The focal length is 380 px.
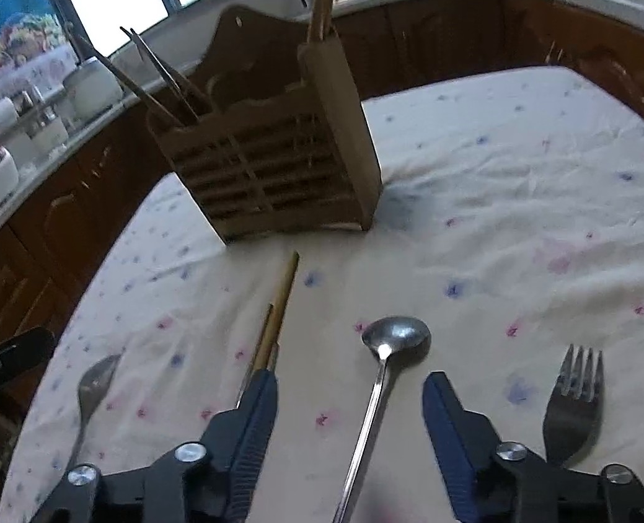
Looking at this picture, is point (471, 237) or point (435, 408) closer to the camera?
point (435, 408)

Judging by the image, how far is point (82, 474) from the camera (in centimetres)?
6.4

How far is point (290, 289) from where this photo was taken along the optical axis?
0.262m

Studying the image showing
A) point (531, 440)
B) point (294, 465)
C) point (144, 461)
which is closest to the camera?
point (531, 440)

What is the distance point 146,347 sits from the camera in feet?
0.900

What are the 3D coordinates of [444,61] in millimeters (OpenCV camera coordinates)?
(383, -652, 1063)

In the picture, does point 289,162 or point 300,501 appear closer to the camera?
point 300,501

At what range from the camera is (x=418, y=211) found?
0.893 feet

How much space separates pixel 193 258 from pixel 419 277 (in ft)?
0.703

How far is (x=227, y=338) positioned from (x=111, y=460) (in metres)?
0.122

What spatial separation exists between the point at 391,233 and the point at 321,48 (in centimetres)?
13.7

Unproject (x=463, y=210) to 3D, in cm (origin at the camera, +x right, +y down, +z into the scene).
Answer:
(9.9, -3.6, 25.4)

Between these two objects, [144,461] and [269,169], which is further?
[269,169]

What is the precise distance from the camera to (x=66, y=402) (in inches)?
10.46

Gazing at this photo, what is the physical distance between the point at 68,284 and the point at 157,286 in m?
0.968

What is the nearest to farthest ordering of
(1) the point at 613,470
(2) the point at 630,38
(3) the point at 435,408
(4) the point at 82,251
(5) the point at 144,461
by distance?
(1) the point at 613,470
(3) the point at 435,408
(5) the point at 144,461
(2) the point at 630,38
(4) the point at 82,251

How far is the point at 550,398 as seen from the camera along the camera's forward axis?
142mm

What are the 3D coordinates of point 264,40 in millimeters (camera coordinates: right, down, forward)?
(-46, -170, 257)

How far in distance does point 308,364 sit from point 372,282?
0.066 meters

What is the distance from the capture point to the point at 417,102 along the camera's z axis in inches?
16.81

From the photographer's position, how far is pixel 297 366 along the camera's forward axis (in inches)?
8.34

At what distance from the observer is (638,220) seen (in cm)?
18.6

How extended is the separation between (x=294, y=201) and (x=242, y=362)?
0.410 feet
